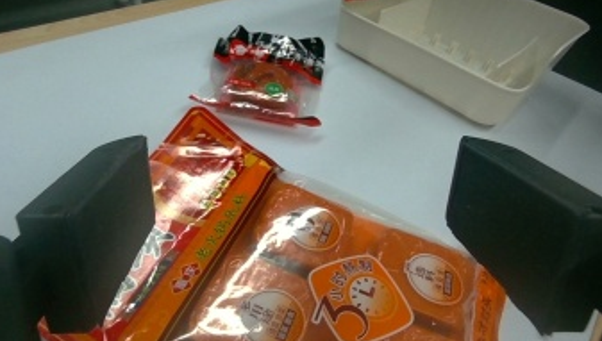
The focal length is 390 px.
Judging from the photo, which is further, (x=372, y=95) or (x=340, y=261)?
(x=372, y=95)

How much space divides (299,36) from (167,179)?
0.977 ft

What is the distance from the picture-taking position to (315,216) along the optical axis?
0.847ft

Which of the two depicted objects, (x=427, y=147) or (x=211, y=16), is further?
(x=211, y=16)

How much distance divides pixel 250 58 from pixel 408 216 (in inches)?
8.98

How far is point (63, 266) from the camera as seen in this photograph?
64 millimetres

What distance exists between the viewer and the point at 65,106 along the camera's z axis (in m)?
0.32

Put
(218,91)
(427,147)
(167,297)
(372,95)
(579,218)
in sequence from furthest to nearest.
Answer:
(372,95)
(427,147)
(218,91)
(167,297)
(579,218)

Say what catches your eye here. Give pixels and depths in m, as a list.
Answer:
- big orange packet [327, 307]: 0.213 m

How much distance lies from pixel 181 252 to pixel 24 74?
9.77 inches

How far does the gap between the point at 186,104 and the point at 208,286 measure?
0.633 ft

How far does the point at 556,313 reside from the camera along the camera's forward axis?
77mm

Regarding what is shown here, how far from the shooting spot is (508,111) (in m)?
0.40

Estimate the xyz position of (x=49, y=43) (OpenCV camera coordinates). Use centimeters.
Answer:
(-25.5, -12.8, 37.5)

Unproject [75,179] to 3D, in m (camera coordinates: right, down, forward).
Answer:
(-0.044, 0.002, 0.073)

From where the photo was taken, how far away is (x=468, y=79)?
392mm

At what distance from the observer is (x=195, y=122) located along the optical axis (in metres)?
0.29

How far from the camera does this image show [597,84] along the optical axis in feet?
1.88
